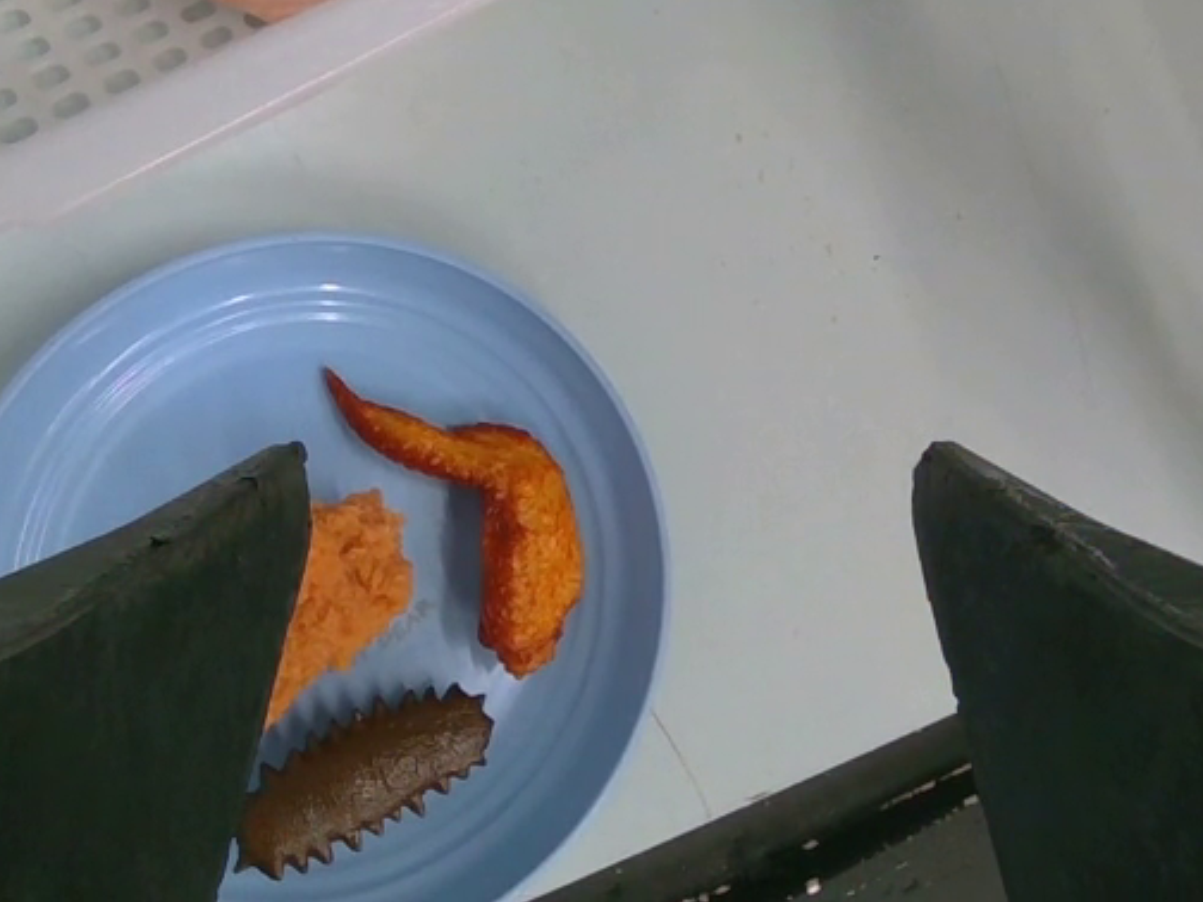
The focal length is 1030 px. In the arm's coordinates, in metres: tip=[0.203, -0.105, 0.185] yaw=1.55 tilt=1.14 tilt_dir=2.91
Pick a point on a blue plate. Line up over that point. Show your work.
Blue plate: pixel (168, 385)
Going straight down, the gripper lands at: (385, 512)
Gap right in the image ≈ -0.058 m
Gap up in the image ≈ 0.035 m
Image right, in the arm's axes = (cos(yaw), sin(yaw)) = (cos(1.55), sin(1.55)) = (0.021, 1.000)
Image up, in the arm's axes = (-sin(yaw), cos(yaw)) = (-1.000, 0.021)
Move = gap right × image right + gap up × image up = -0.058 × (0.021, 1.000) + 0.035 × (-1.000, 0.021) = (-0.036, -0.057) m
Goal = tip + move = (0.203, -0.105) + (-0.036, -0.057) = (0.167, -0.162) m
Length of the move = √((-0.036)² + (-0.057)²) = 0.067 m
Lined up already (within 0.02 m)? 0.067 ≥ 0.02, so no
